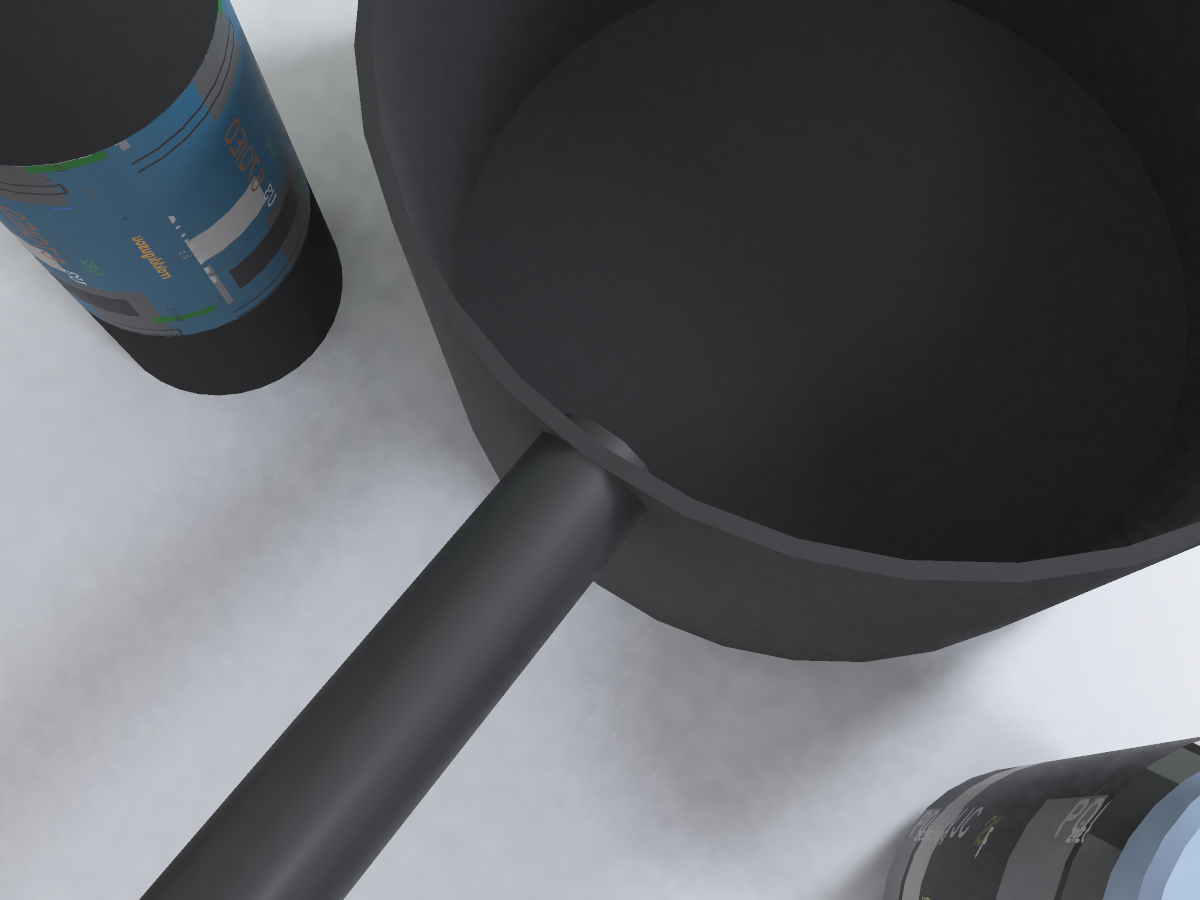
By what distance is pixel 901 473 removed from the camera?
12.30 inches

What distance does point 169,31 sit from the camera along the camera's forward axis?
20.4cm

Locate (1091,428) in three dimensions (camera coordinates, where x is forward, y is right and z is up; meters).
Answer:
(0.316, 0.122, 0.005)

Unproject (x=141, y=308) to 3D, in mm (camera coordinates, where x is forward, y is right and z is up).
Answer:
(268, -97, 30)

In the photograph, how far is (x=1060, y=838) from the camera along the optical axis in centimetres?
19.0

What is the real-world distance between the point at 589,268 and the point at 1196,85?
0.154 m

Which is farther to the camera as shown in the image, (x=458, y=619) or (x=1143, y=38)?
(x=1143, y=38)

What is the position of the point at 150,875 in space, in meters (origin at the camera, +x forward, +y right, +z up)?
(0.288, -0.102, -0.096)

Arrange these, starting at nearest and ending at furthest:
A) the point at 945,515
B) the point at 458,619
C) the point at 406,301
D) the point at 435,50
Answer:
1. the point at 458,619
2. the point at 435,50
3. the point at 945,515
4. the point at 406,301

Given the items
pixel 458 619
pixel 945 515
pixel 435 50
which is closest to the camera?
pixel 458 619

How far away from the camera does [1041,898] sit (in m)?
0.186

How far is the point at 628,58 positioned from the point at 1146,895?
254mm

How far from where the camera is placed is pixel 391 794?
176 mm

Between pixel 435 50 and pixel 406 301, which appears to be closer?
pixel 435 50

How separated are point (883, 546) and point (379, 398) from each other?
0.130m

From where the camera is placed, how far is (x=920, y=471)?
0.313m

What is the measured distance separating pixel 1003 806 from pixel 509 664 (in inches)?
4.03

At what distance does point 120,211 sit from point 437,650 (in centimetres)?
10.7

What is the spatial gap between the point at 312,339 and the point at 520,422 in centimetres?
12.4

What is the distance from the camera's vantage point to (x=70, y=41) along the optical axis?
0.621 feet

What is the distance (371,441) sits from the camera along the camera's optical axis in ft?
1.044

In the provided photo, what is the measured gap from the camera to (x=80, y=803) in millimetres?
293
